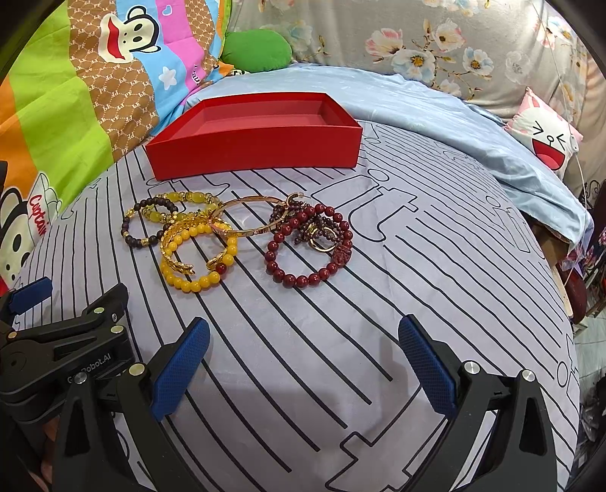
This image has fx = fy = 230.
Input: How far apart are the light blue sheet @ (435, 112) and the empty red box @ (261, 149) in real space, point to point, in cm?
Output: 52.3
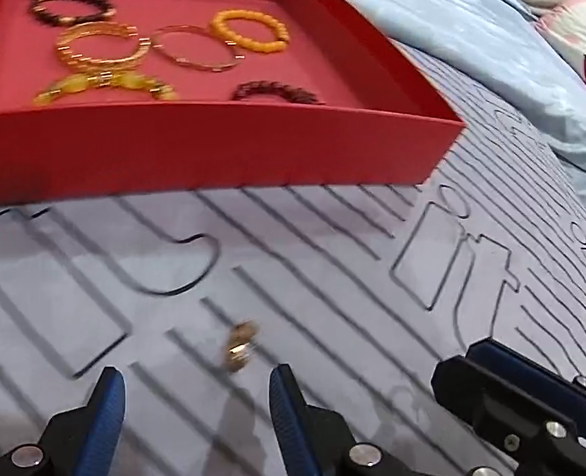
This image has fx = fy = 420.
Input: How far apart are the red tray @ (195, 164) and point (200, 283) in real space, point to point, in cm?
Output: 4.9
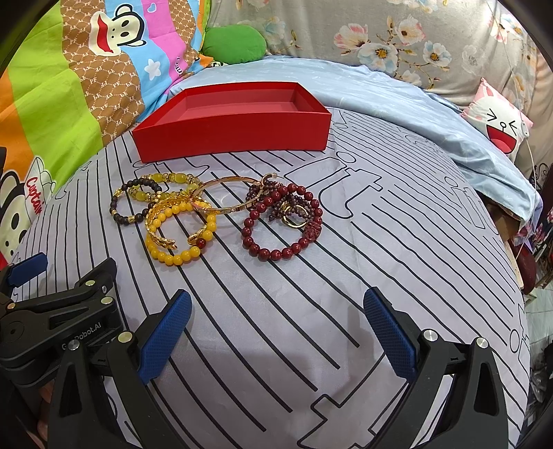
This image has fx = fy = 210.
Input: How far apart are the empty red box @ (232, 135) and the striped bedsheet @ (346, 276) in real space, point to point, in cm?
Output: 19.0
